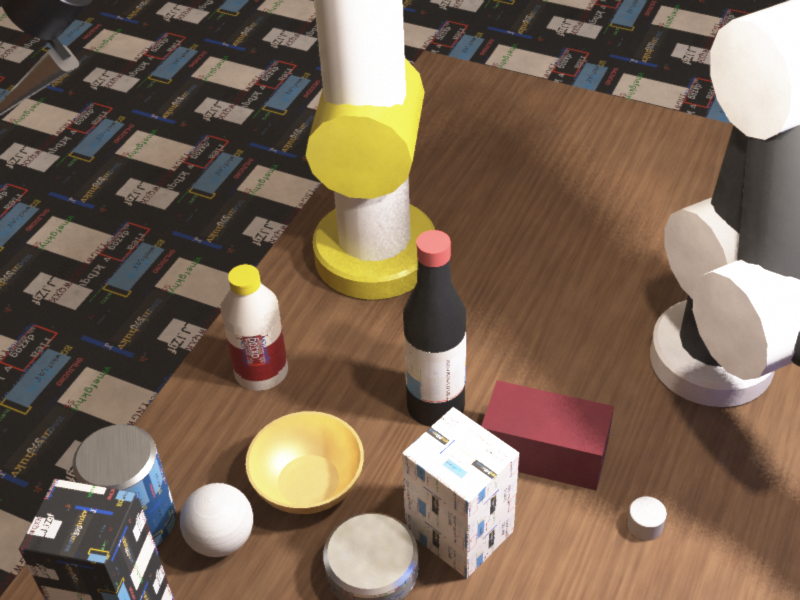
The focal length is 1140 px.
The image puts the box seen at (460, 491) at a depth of 95.6 centimeters.
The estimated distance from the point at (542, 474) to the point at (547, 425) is 5.5 centimeters.
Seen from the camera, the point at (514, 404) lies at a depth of 110.4 centimeters.
